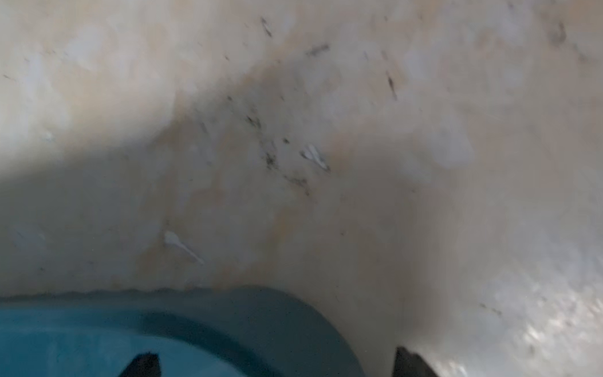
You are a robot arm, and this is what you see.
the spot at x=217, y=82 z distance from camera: 14.1 cm
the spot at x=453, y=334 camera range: 13.2 cm
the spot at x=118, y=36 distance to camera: 15.0 cm
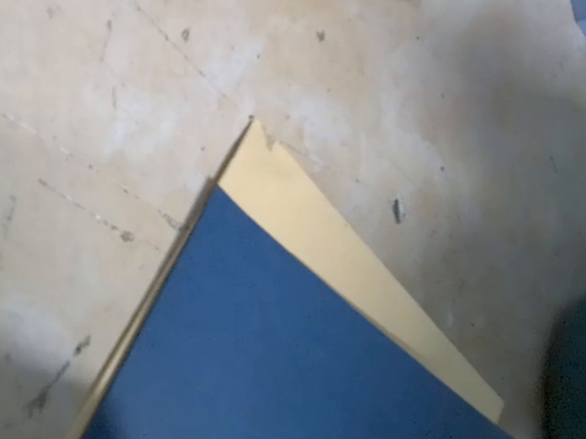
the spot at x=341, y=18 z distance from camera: 15.0 cm
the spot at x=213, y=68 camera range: 11.7 cm
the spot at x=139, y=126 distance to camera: 10.3 cm
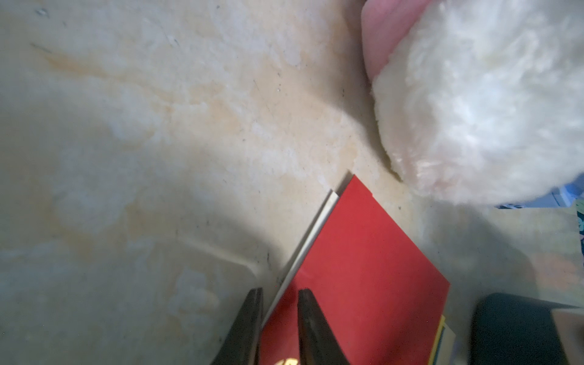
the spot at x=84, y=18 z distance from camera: 7.5 cm
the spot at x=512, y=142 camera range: 7.7 cm
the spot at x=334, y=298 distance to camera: 10.9 cm
